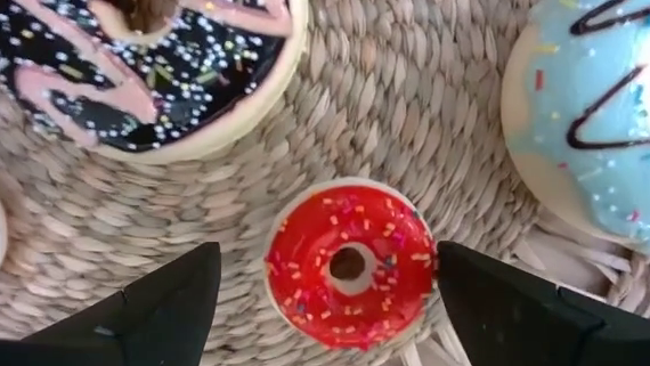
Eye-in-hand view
<question>If the big chocolate donut at <157, 94> rolls and bumps the mint-iced donut at <585, 128>, does the mint-iced donut at <585, 128> get pushed left or right as the camera sees it?
(A) left (B) right</question>
<answer>(B) right</answer>
<question>Suppose a robot labels objects in order along a horizontal pass, and the big chocolate donut at <157, 94> gets an earlier label than the mint-iced donut at <585, 128>. Did it start at the right or left?
(A) right (B) left</question>
<answer>(B) left</answer>
